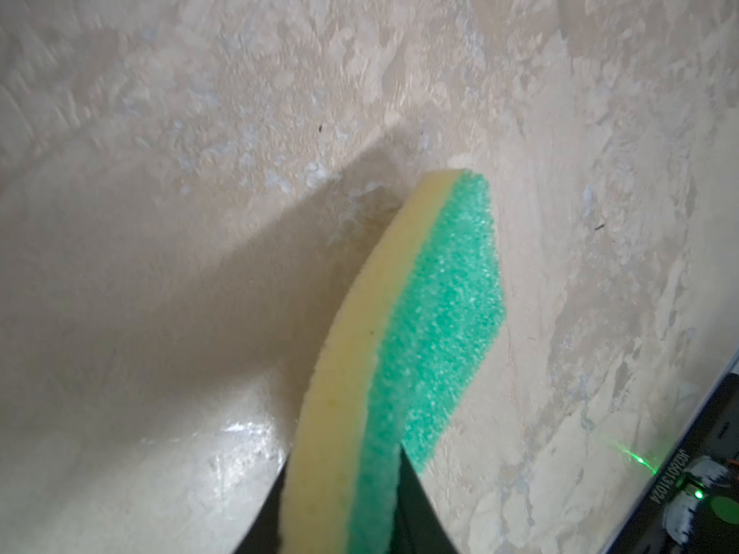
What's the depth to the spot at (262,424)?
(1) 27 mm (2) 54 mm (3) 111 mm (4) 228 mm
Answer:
3
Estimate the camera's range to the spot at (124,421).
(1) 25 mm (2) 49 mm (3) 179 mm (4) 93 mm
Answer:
4
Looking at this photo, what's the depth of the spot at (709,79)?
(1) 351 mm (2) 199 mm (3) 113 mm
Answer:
2
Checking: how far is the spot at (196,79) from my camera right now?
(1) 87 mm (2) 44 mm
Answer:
1
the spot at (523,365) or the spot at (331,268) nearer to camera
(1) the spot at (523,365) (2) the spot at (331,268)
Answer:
2
